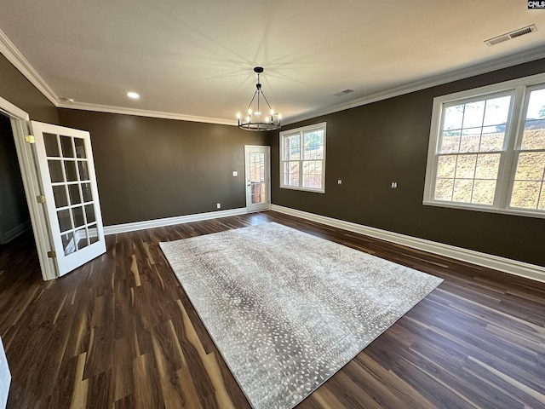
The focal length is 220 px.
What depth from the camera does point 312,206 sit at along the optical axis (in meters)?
5.88

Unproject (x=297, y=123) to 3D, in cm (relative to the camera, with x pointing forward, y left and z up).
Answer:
(604, -70, 226)

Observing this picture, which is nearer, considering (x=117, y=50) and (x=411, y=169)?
(x=117, y=50)

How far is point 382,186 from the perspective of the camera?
430 cm

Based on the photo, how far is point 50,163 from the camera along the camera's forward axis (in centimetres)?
301

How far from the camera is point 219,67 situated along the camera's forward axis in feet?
9.48

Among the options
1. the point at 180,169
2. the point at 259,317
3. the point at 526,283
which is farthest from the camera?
the point at 180,169

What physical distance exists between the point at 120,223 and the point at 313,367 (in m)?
5.18

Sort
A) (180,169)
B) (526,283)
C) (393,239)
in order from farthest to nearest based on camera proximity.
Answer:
1. (180,169)
2. (393,239)
3. (526,283)

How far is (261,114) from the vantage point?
546 cm

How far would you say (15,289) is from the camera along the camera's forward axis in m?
2.68

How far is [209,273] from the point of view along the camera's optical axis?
9.84 feet

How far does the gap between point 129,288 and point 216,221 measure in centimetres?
322

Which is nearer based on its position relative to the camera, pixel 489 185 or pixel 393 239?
pixel 489 185

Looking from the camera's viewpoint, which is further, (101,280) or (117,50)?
(101,280)

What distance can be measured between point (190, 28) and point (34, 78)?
278 centimetres

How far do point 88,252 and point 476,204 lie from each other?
604 cm

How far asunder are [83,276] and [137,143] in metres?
3.21

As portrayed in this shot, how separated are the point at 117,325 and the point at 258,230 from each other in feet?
10.5

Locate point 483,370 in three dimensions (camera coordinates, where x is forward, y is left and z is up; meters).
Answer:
(1.59, -1.55, -1.21)

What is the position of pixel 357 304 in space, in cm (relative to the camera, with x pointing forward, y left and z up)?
(233, -91, -107)

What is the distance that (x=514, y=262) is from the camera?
2939mm

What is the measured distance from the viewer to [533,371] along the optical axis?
5.19 feet
